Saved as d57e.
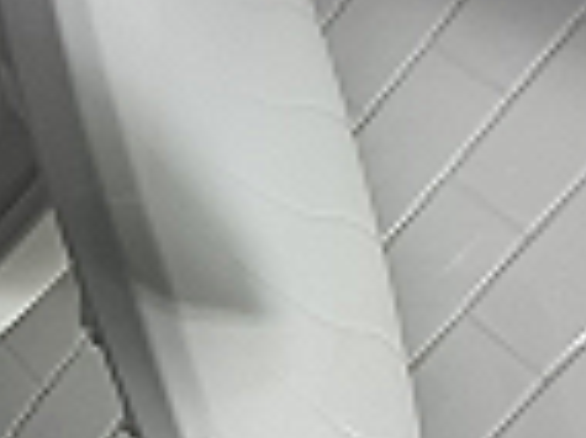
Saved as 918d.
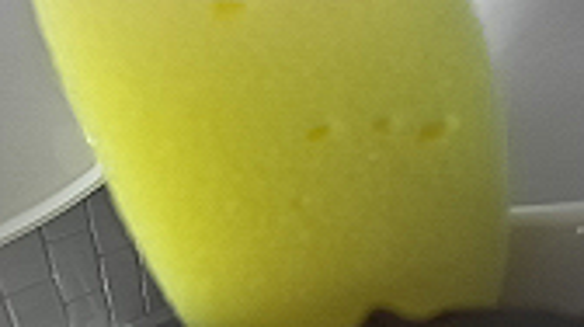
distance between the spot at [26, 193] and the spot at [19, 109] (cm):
7.7
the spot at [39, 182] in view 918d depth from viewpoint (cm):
28.4
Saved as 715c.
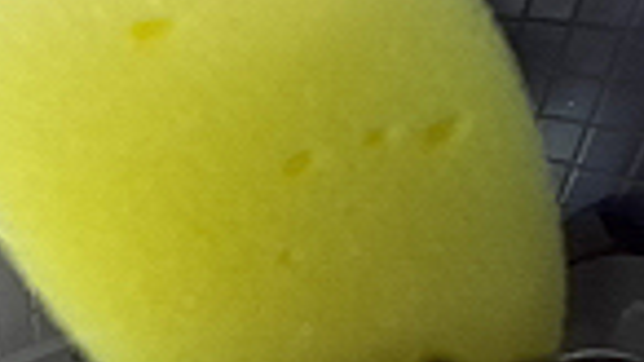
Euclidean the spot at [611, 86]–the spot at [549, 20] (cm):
10.2
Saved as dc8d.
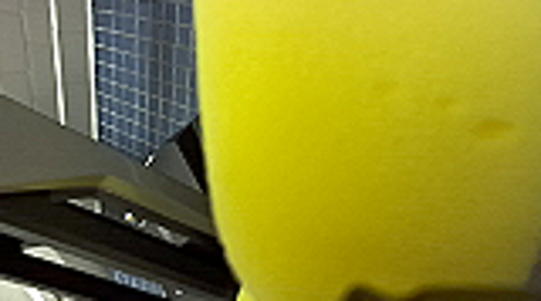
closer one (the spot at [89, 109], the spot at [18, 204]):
spot at [18, 204]
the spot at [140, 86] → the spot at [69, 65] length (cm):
26.5
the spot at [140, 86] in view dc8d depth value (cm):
90.1
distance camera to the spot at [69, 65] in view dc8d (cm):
94.1
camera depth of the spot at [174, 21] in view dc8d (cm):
77.1
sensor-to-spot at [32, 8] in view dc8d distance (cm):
82.2
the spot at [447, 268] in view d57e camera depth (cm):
47.0
